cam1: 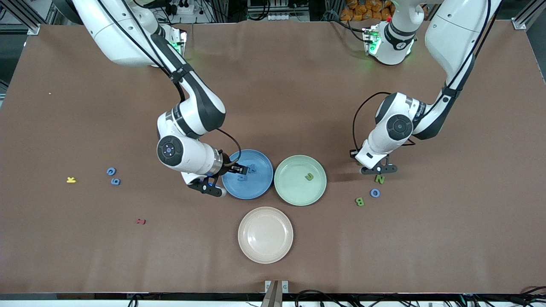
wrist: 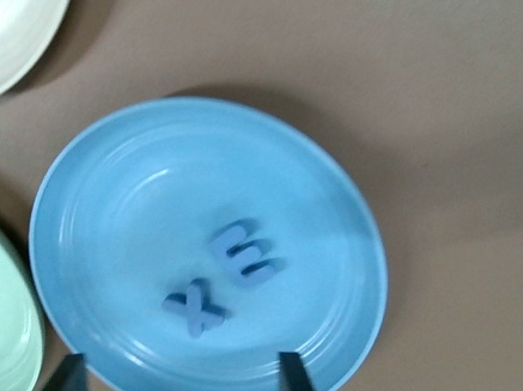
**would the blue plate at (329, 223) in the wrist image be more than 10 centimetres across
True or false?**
true

